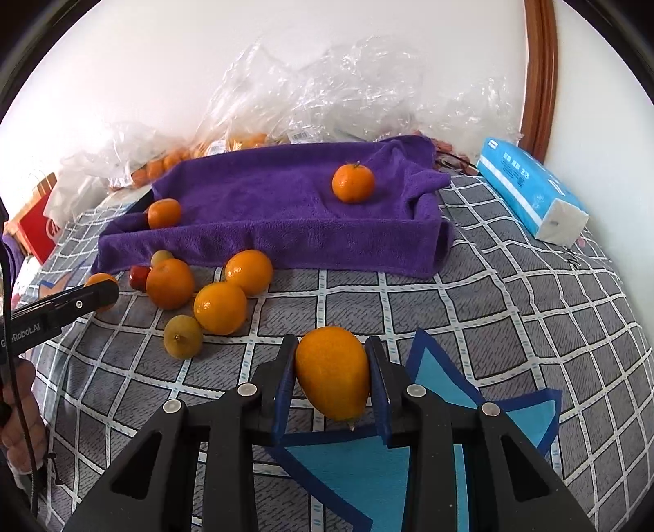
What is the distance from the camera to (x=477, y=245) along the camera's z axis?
200mm

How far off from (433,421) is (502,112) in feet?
1.540

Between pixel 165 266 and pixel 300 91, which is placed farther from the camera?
pixel 300 91

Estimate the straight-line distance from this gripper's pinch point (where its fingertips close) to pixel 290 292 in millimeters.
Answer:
59

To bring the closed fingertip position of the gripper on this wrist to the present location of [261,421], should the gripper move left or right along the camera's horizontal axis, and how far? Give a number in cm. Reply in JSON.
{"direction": "left", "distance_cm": 2.2}

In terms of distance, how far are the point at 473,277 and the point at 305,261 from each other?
4.89 inches

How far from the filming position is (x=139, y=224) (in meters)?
0.220

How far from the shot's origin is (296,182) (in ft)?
0.928

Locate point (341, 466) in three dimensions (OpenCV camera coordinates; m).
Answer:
(0.004, 0.082, 0.088)

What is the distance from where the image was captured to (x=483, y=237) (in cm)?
20.5

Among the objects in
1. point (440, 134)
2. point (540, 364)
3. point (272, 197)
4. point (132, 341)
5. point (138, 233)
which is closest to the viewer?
point (540, 364)

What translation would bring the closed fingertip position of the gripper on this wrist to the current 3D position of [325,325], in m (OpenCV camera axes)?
(-0.005, -0.008, 0.022)

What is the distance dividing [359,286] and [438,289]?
56 millimetres

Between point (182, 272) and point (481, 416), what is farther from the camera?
point (182, 272)

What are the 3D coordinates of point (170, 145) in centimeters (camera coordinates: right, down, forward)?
(-31.9, -26.4, 37.1)

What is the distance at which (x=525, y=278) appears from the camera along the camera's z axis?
0.156m

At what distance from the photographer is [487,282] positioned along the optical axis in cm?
15.5

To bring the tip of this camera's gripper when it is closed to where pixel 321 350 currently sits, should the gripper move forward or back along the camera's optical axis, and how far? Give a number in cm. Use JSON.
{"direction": "back", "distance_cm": 3.1}

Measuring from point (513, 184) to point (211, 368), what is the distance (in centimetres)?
33.6

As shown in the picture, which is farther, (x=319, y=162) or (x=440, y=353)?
(x=319, y=162)

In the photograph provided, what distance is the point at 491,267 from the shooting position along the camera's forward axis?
16.2cm

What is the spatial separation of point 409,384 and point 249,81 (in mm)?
477

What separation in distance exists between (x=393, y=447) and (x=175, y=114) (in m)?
0.647

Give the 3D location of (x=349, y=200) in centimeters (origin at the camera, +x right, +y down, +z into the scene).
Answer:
(1.7, -7.7, 23.7)

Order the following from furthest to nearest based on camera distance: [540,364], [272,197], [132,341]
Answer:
1. [272,197]
2. [132,341]
3. [540,364]

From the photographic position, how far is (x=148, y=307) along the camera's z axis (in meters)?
0.163

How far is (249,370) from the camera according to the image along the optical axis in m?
0.129
